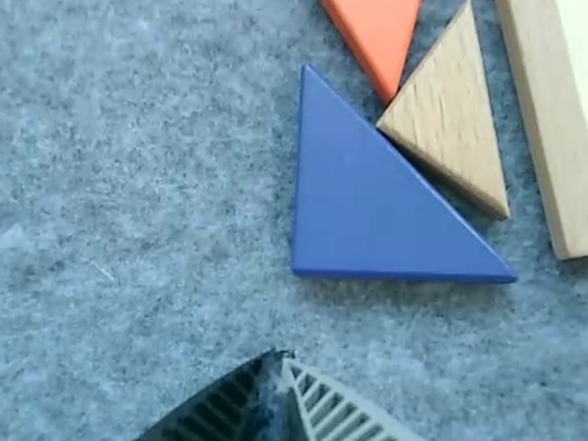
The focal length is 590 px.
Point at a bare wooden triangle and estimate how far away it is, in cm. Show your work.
Pixel: (449, 113)
Edges: (380, 127), (491, 107)
Size in the image = √((491 − 380)² + (127 − 107)²) = 113 px
Real size ≈ 2.3 cm
Distance from the camera = focal length × real size ÷ size in the image = 590 × 2.3 ÷ 113 = 12.0 cm
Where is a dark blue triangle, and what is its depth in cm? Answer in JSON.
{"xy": [371, 204], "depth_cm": 12.0}
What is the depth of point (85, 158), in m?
0.14
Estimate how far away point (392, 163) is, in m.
0.12
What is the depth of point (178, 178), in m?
0.13
